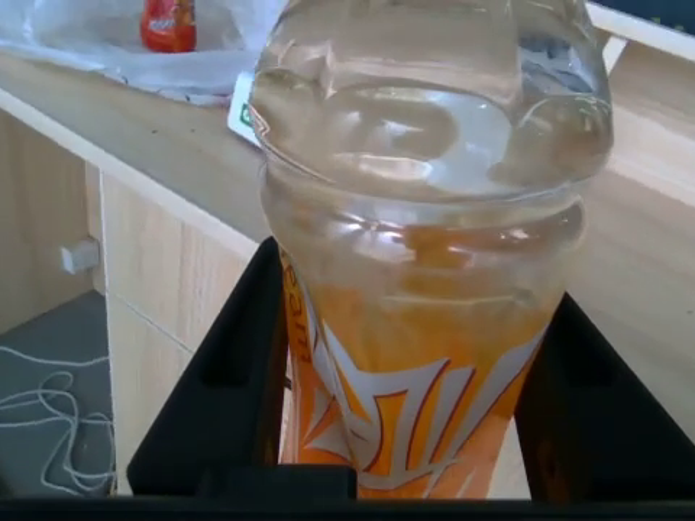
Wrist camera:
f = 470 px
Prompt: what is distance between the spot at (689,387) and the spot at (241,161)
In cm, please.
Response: About 37.8 cm

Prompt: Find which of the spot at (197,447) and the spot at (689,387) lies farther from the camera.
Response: The spot at (689,387)

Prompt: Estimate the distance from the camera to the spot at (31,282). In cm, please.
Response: About 127.7 cm

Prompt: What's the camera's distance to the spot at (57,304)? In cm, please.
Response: About 137.6 cm

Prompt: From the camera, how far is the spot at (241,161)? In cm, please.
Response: About 41.2 cm

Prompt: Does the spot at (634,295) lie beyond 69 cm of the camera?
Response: No

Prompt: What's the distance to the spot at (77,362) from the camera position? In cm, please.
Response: About 130.1 cm

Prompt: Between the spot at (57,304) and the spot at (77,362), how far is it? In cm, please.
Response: About 19.4 cm

